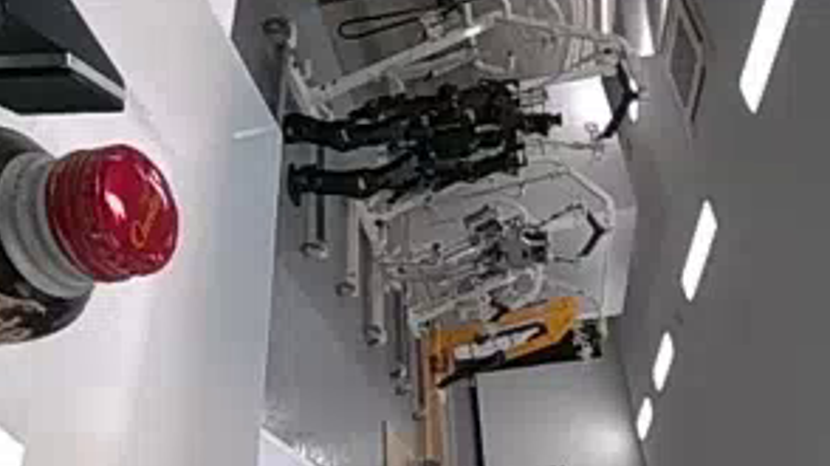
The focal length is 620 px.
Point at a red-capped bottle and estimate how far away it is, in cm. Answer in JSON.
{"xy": [32, 227], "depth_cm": 16.3}
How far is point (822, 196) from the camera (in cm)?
317.8
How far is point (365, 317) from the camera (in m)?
4.072
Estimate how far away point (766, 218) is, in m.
3.734
